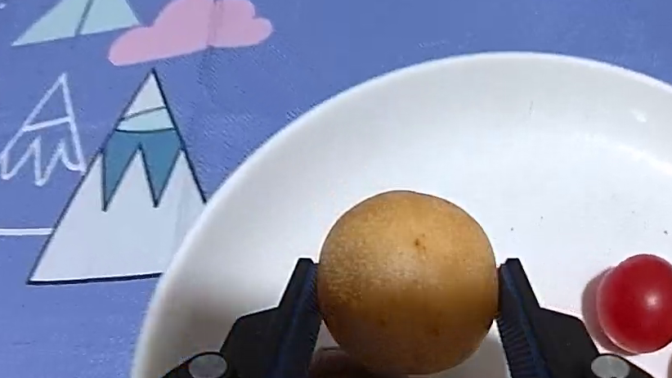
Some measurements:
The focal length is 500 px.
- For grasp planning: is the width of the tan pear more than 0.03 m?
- yes
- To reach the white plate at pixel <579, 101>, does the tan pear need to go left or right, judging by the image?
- right
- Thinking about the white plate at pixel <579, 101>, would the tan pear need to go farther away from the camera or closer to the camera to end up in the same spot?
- farther
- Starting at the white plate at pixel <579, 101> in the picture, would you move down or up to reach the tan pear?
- down
